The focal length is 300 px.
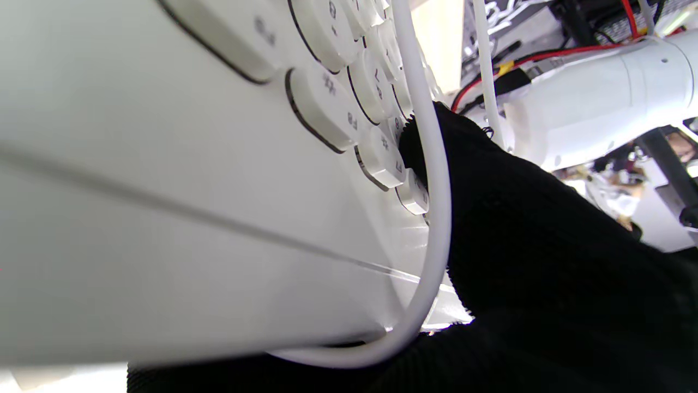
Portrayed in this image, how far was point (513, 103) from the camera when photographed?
0.904 feet

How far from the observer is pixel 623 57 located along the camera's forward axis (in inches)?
10.40

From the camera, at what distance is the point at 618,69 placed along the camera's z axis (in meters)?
0.261

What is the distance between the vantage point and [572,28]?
718 mm

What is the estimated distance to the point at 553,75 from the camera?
0.267 metres

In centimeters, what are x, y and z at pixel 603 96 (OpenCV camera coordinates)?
(23.6, -9.1, 26.3)

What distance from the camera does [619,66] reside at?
262 millimetres

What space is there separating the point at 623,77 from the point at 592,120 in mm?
43

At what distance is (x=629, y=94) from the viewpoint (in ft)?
0.857

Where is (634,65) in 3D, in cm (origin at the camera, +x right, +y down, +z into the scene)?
(26.4, -11.9, 26.1)

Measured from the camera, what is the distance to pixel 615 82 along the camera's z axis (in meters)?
0.261

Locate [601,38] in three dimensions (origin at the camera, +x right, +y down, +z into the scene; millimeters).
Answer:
(663, -403, 740)

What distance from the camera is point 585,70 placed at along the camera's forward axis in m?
0.264
